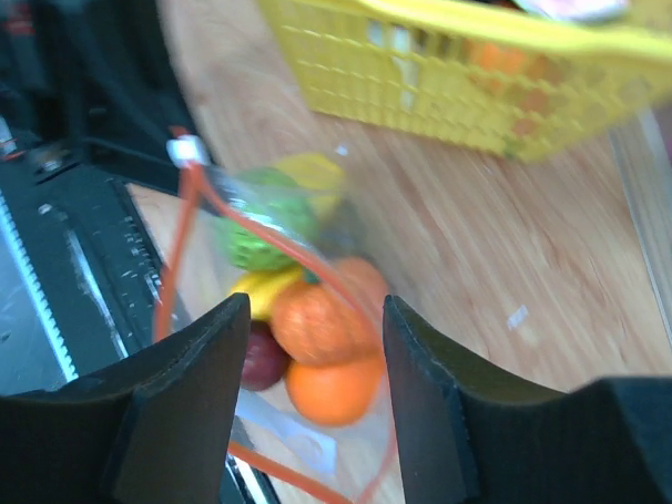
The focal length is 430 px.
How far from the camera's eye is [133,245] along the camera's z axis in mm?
463

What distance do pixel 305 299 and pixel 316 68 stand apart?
21.1cm

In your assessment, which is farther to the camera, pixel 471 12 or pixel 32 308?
pixel 32 308

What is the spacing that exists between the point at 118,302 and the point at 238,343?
37.7 centimetres

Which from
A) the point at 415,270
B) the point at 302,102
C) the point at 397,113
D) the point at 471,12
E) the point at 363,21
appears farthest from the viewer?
the point at 302,102

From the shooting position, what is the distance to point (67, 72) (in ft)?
0.629

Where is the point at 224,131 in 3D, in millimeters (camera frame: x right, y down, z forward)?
(-125, -135, 480)

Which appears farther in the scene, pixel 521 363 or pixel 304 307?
pixel 521 363

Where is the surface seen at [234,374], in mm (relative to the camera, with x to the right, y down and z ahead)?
(-30, 36, 127)

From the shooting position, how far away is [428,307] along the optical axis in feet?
1.449

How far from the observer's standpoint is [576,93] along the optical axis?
0.298m

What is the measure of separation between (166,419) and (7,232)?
0.514 metres

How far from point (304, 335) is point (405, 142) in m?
0.291

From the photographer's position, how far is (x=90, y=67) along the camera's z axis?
0.633 ft

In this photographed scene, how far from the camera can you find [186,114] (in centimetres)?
22.3

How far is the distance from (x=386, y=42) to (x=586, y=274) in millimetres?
314

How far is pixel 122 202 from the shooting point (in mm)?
471

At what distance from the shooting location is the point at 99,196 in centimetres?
47.2

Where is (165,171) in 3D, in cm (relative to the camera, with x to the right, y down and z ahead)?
(-9.4, -4.5, 23.7)

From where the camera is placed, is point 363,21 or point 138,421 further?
point 363,21

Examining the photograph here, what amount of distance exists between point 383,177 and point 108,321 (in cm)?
32.8

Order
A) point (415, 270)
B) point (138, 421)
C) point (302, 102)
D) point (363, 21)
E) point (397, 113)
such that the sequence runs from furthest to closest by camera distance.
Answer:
point (302, 102)
point (415, 270)
point (397, 113)
point (363, 21)
point (138, 421)

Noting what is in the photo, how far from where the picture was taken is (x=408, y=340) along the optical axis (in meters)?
0.103
